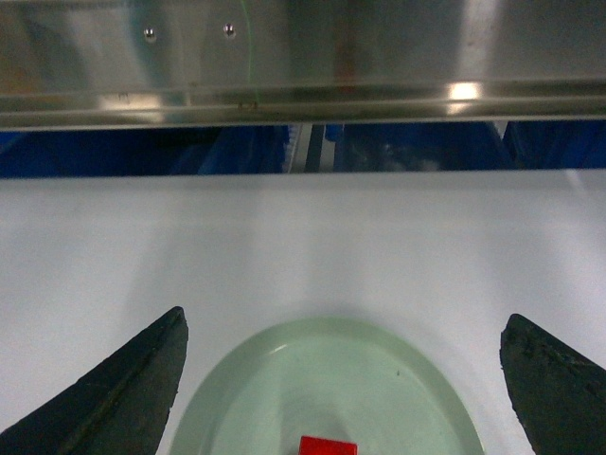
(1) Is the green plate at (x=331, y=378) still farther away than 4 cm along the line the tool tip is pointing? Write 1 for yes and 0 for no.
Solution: 1
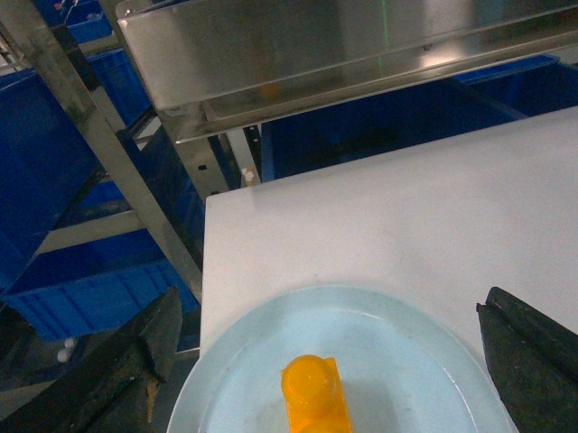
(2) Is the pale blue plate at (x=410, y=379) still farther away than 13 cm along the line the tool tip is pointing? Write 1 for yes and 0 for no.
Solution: 0
